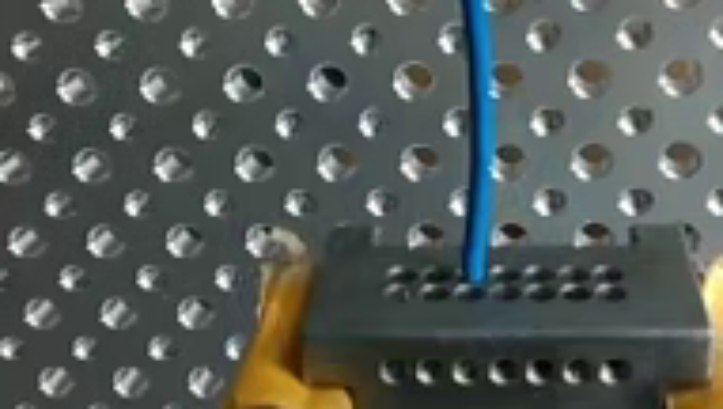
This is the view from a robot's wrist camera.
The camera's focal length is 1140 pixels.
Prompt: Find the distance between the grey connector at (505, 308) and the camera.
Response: 12.5 centimetres

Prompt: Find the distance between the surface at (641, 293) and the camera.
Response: 12.5 centimetres

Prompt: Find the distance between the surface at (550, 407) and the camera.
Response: 12.4 centimetres

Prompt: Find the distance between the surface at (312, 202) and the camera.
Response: 27.8 centimetres

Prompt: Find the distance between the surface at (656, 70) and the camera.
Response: 24.7 centimetres

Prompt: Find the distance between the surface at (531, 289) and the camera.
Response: 12.8 centimetres

